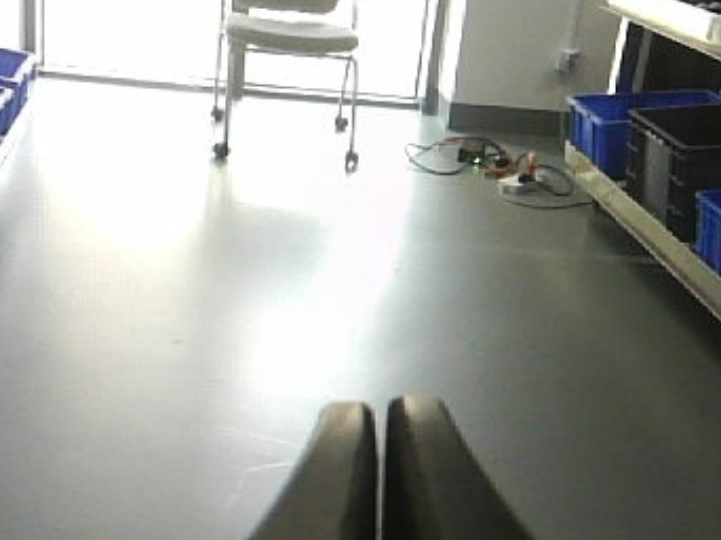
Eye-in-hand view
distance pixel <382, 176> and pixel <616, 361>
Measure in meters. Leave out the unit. 1.387
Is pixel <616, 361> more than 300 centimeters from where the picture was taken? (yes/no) No.
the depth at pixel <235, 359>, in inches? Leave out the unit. 87.4
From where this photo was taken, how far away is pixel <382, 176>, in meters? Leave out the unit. 3.545
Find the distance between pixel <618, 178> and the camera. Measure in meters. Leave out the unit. 3.020
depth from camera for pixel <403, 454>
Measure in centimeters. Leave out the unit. 10.2
